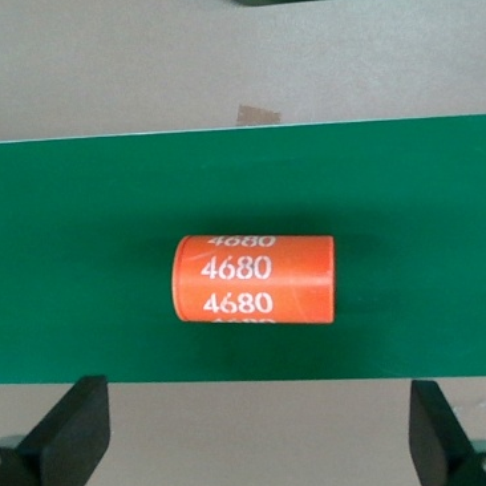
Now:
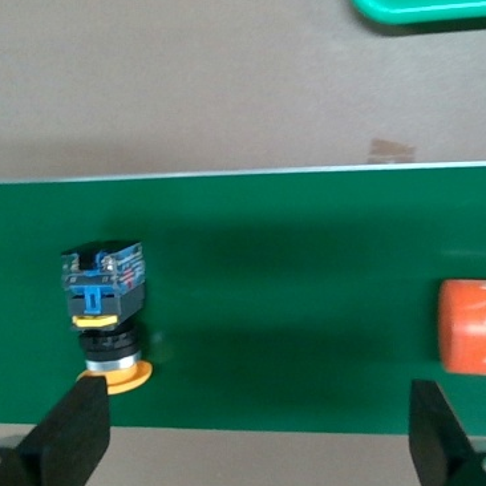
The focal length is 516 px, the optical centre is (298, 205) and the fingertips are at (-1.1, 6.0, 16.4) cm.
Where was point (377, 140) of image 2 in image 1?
[244, 106]
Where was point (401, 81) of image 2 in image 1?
[263, 49]
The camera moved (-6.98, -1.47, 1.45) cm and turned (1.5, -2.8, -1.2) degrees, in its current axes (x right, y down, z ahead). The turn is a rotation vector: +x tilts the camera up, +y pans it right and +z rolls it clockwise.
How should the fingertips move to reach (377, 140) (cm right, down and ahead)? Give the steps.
Same point in image 1: (244, 106)
Lens distortion: small
Corrected for the turn = (244, 106) rotated by (-1.5, 2.8, 1.2) degrees = (271, 119)
Disparity in x = 271 - 377 = -106 px
Pixels from centre = 271 - 298 = -27 px
Depth = (focal length * move right - pixels from centre * move ahead) / disparity = (516 * (-6.98) - (-27) * 1.45) / (-106) = (-3601.68 - (-39.15)) / (-106) = -3562.53 / (-106) = 33.6 cm
Right of the camera = (x - centre x) * depth / focal length = (377 - 298) * 33.6 / 516 = 5.1 cm
Down from the camera = (y - centre y) * depth / focal length = (140 - 205) * 33.6 / 516 = -4.2 cm
Offset = (right, down, depth) - fingertips = (5.1, -4.2, 33.6) - (-1.1, 6.0, 16.4) = (6.2, -10.2, 17.2) cm
Between the fingers? no
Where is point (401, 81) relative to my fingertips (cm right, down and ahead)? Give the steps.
Same point in image 1: (263, 49)
Lens distortion: small
Corrected for the turn = (263, 49) rotated by (-1.5, 2.8, 1.2) degrees = (292, 63)
Disparity in x = 292 - 401 = -109 px
Pixels from centre = 292 - 298 = -6 px
Depth = (focal length * move right - pixels from centre * move ahead) / disparity = (516 * (-6.98) - (-6) * 1.45) / (-109) = (-3601.68 - (-8.7)) / (-109) = -3592.98 / (-109) = 33.0 cm
Right of the camera = (x - centre x) * depth / focal length = (401 - 298) * 33.0 / 516 = 6.6 cm
Down from the camera = (y - centre y) * depth / focal length = (81 - 205) * 33.0 / 516 = -7.9 cm
Offset = (right, down, depth) - fingertips = (6.6, -7.9, 33.0) - (-1.1, 6.0, 16.4) = (7.7, -13.9, 16.6) cm
Between the fingers? no
